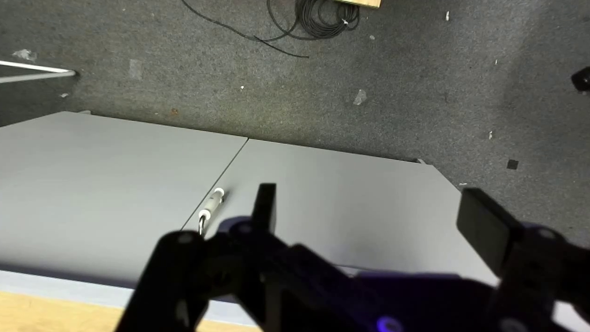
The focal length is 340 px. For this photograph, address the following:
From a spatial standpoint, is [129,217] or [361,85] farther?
[361,85]

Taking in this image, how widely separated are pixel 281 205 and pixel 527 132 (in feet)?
2.945

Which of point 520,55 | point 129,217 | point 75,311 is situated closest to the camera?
point 75,311

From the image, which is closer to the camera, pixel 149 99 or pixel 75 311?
pixel 75 311

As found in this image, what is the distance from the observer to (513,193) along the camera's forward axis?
1.153 m

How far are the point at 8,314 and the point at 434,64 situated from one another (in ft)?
3.614

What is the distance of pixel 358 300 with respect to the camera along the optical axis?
0.075 m

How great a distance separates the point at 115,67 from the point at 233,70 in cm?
38.6

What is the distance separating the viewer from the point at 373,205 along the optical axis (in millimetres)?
721

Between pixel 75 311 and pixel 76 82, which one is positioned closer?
pixel 75 311

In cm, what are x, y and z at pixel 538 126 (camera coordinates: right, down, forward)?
(77.2, -12.4, 108.4)

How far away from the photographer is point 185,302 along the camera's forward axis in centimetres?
8.5

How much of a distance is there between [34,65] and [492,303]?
1422 mm

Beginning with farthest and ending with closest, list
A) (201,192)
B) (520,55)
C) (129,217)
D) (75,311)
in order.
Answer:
(520,55), (201,192), (129,217), (75,311)

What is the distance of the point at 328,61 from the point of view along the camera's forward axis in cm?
106.4

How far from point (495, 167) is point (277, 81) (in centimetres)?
76.9

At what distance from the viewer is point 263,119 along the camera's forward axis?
1138mm

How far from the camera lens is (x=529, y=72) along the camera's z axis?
3.403 feet

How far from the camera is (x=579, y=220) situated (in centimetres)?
116.8

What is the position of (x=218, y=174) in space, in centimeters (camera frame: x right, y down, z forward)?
(-17.7, 2.0, 79.3)

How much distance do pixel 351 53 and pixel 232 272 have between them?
3.376 ft

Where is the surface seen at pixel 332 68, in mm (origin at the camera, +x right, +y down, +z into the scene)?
(117, -306, 1069)

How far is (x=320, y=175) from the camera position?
2.803 feet
